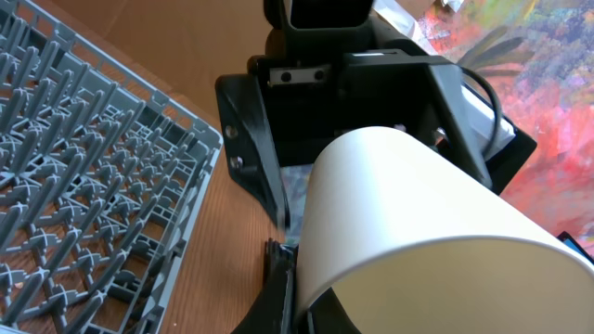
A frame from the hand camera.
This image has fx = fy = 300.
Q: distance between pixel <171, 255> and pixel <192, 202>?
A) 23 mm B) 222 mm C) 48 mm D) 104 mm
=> D
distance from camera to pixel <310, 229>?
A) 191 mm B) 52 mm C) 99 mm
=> C
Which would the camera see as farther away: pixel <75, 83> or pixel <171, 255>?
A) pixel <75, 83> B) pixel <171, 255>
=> A
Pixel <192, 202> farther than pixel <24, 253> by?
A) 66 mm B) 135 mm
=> B
